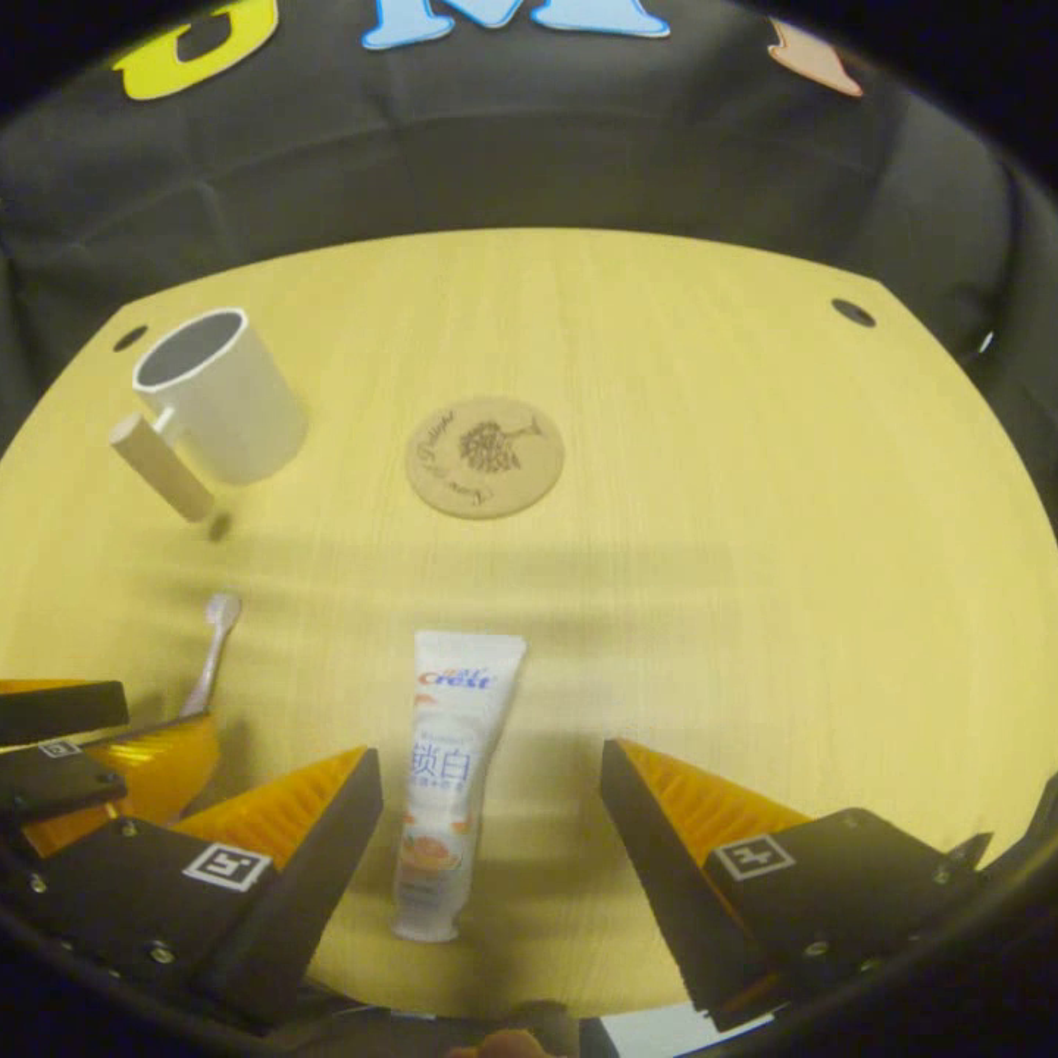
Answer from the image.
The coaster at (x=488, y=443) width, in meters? 0.093 m.
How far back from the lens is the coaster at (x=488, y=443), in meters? 0.279 m.
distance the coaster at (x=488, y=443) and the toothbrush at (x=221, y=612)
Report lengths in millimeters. 194 mm.
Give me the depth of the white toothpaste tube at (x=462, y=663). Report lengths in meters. 0.204 m.
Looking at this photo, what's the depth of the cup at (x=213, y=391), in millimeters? 207 mm.
